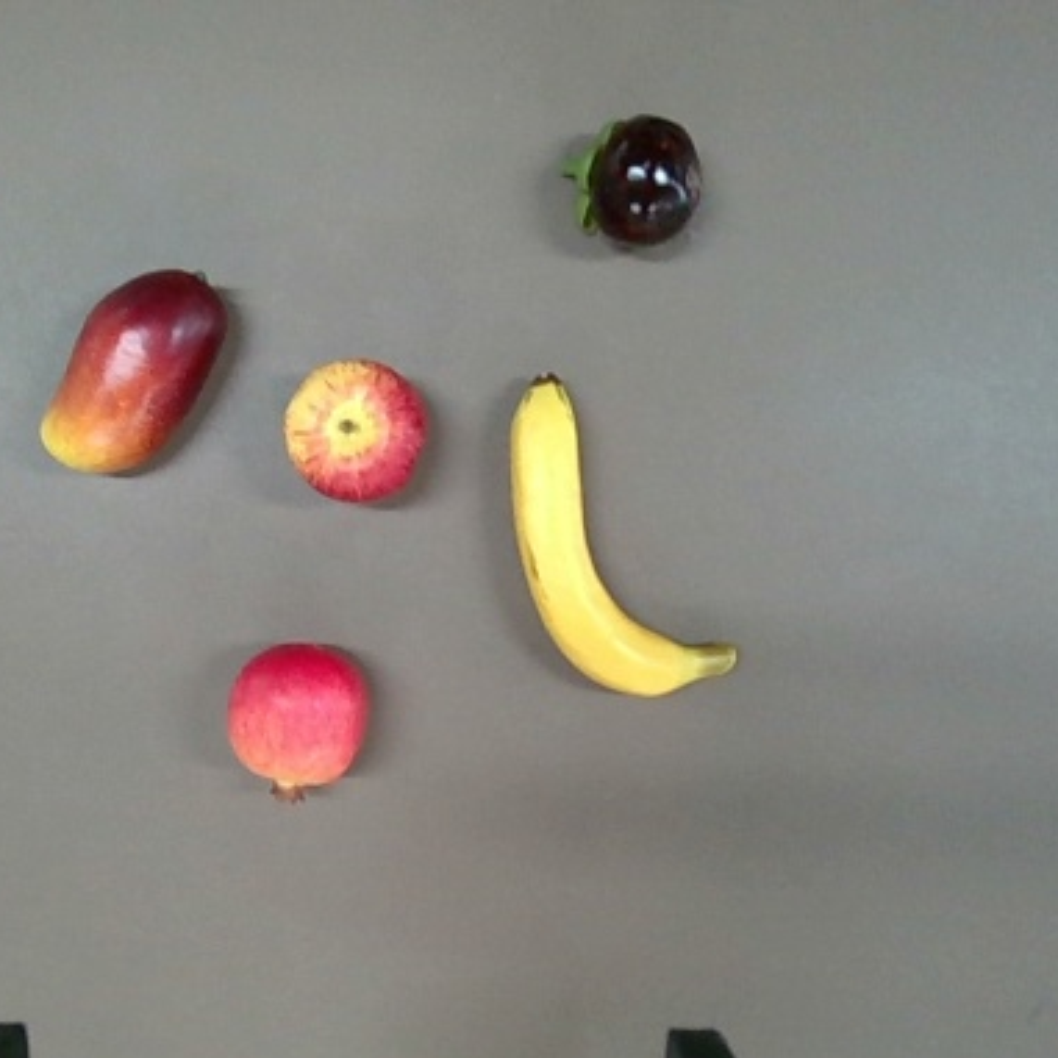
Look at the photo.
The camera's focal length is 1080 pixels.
To give the banana more sideways clearance from the red-yellow oval fruit near <148, 340>, which way should the banana be slid in the image, right or left?

Right.

In a swap of the red-yellow oval fruit near <148, 340> and the dark purple round fruit near <637, 179>, is the red-yellow oval fruit near <148, 340>'s trip across the image toward the left or right?

Right.

